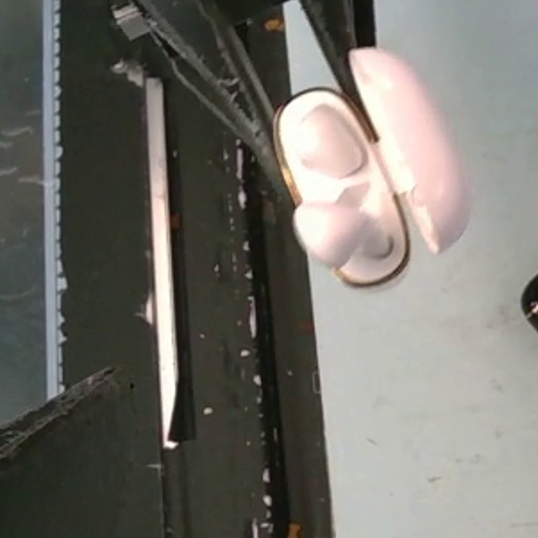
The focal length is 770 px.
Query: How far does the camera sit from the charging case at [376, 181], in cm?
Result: 18.7 centimeters
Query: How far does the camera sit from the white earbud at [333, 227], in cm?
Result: 17.9 centimeters
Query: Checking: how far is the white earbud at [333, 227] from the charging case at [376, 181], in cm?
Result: 1.8 centimeters
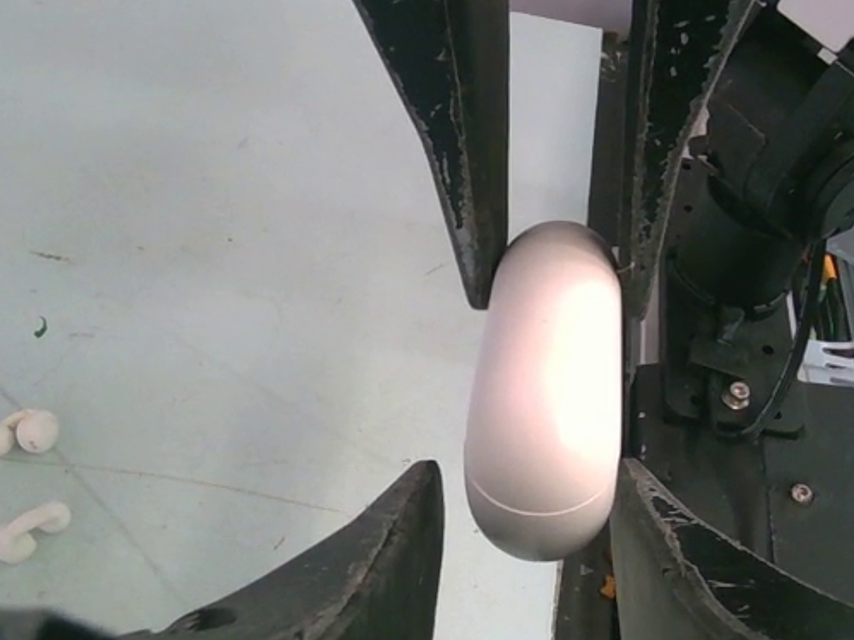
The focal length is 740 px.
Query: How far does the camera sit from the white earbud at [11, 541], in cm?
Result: 26.9 centimeters
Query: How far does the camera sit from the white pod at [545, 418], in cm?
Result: 10.6 centimeters
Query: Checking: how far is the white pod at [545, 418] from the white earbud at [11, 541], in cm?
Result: 25.9 centimeters
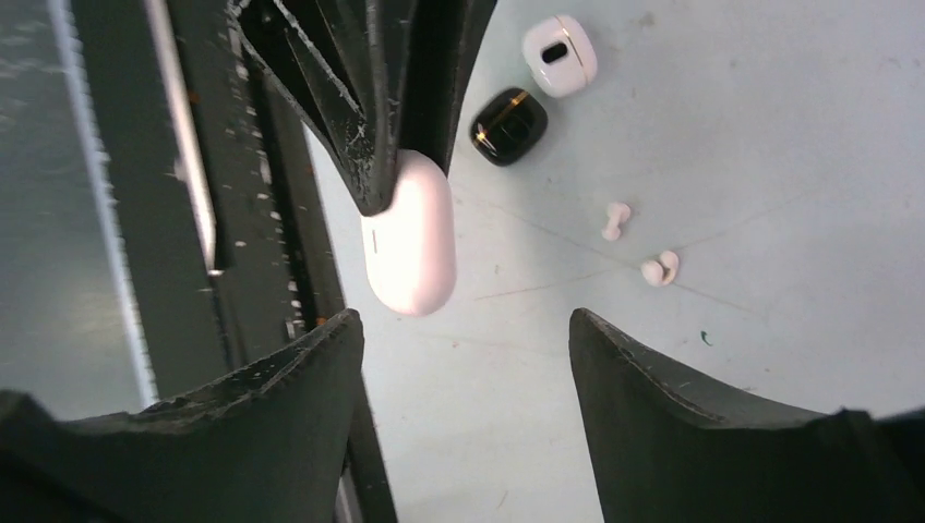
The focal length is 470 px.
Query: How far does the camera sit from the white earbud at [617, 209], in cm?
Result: 32.8 centimeters
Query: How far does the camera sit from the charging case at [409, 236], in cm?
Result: 17.4 centimeters
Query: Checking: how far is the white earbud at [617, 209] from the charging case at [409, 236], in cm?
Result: 20.2 centimeters
